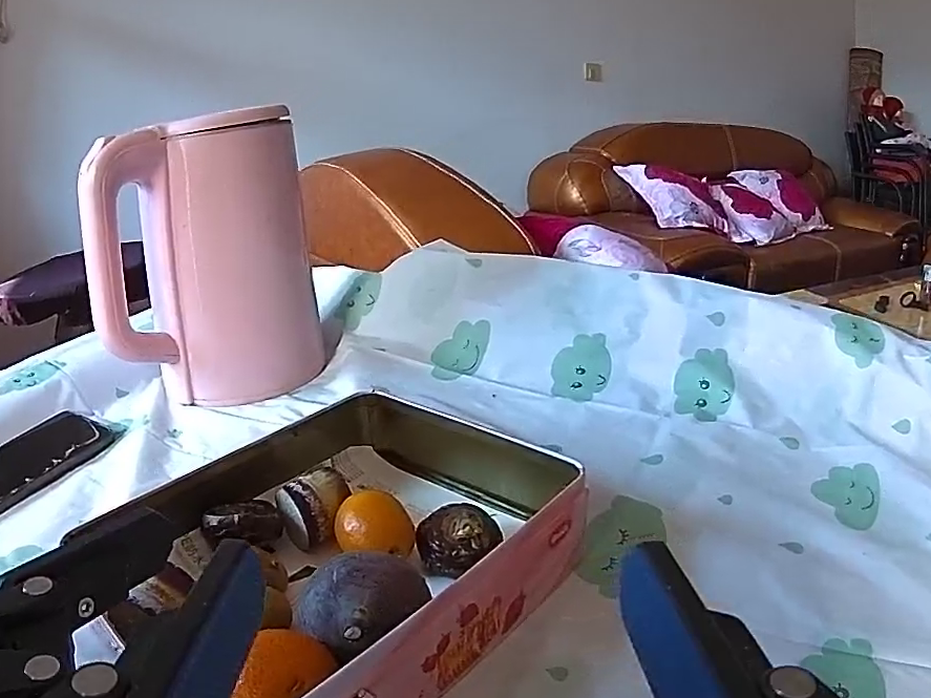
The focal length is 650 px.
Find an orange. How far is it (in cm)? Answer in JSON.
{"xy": [369, 520], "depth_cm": 28.6}
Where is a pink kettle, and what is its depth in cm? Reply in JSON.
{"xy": [235, 311], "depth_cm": 45.2}
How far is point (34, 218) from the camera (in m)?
1.970
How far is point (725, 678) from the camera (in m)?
0.074
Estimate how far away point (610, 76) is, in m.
2.804
